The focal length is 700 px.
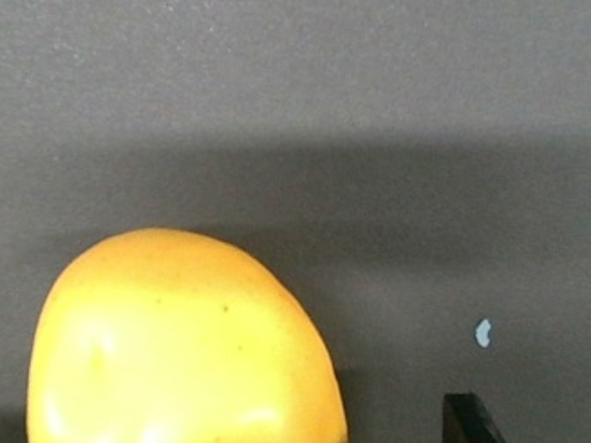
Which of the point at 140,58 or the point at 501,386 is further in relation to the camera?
the point at 501,386

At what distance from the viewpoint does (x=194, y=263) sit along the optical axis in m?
0.139

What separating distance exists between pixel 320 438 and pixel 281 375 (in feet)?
0.050

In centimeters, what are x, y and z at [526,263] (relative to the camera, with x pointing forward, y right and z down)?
(16.7, 5.5, 1.0)

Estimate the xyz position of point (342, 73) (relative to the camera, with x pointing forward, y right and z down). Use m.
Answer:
(0.156, 0.011, -0.033)

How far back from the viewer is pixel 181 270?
5.38 inches

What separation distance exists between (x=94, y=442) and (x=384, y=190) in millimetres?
81

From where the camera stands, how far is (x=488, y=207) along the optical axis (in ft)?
0.538

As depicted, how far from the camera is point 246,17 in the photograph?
152 mm

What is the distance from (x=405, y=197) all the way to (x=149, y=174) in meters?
0.059

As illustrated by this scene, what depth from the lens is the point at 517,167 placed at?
16.2 cm

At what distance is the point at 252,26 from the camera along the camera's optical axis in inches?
6.01

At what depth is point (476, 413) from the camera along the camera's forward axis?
14.0 centimetres

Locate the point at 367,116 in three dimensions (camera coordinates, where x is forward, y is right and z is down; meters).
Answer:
(0.158, 0.016, -0.024)

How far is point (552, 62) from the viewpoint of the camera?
0.157 metres

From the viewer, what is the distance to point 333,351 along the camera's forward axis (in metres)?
0.170

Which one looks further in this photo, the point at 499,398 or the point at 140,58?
the point at 499,398

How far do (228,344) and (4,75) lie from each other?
79 millimetres

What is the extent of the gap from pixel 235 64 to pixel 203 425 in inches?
3.01

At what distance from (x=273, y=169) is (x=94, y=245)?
0.140ft
